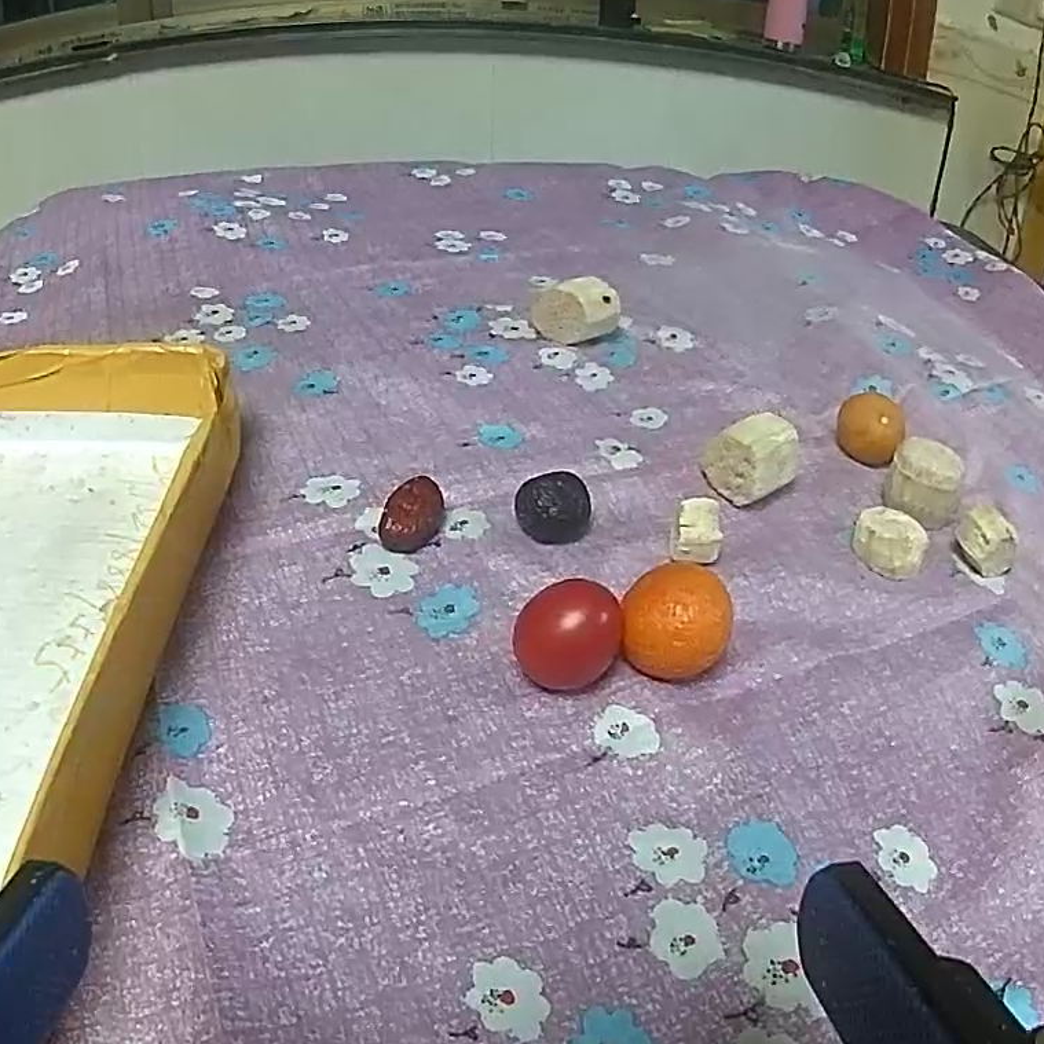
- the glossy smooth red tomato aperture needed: 29mm.
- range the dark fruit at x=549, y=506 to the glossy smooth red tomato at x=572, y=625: 64mm.
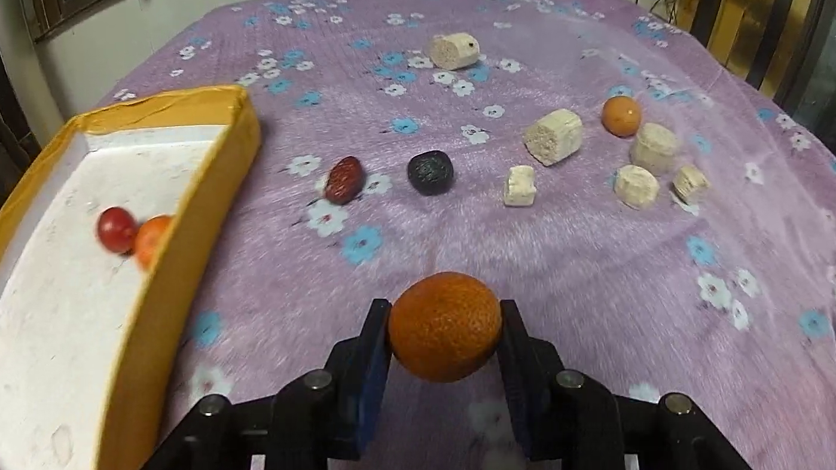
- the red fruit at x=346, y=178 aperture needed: 26mm.
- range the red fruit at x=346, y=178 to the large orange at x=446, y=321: 120mm.
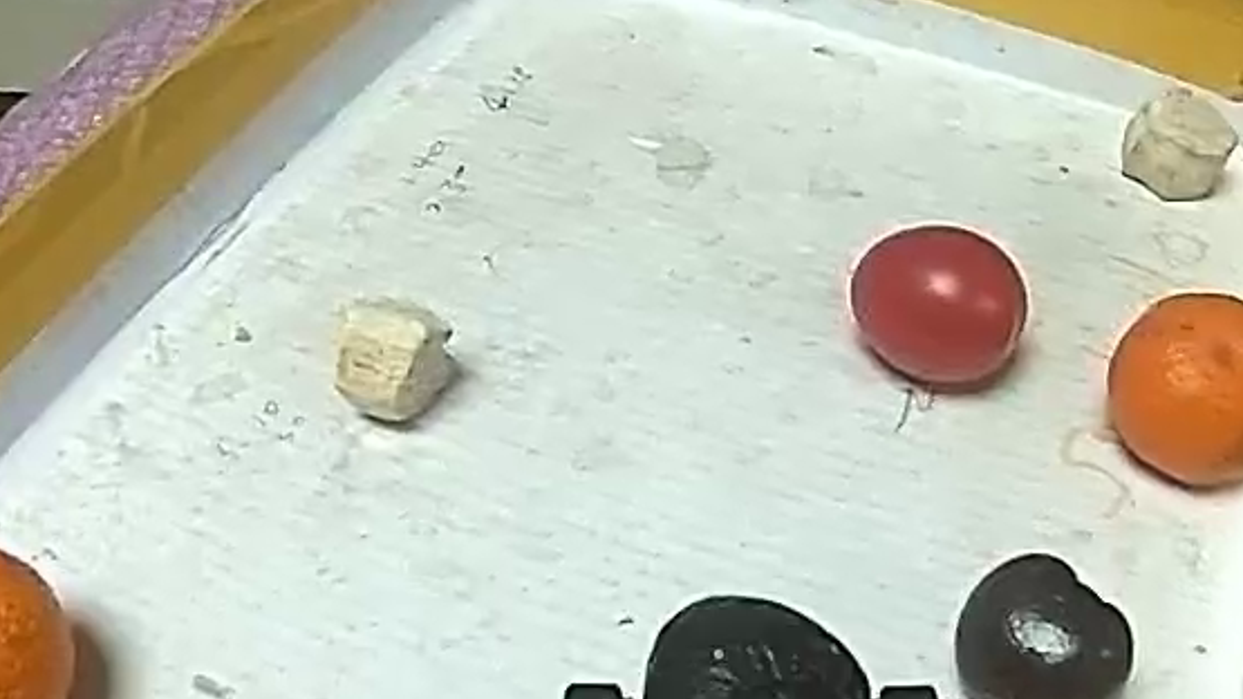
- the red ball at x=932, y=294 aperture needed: 32mm.
